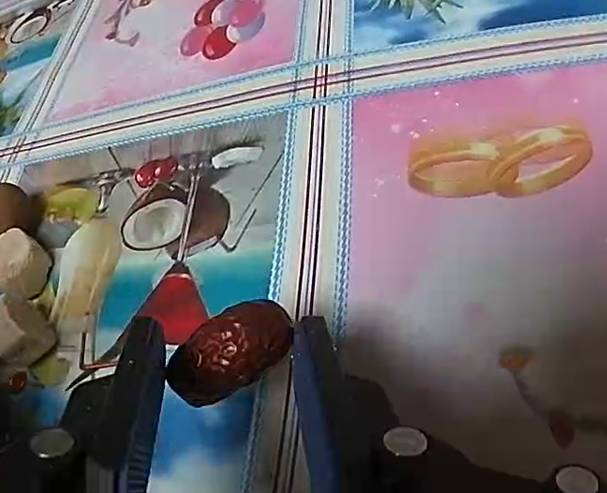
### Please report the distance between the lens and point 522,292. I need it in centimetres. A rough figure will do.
Approximately 14 centimetres.

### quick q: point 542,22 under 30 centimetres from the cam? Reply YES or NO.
YES.

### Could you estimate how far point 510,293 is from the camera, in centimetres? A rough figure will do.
Approximately 14 centimetres.

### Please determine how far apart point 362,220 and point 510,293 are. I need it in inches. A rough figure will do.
Approximately 2 inches.

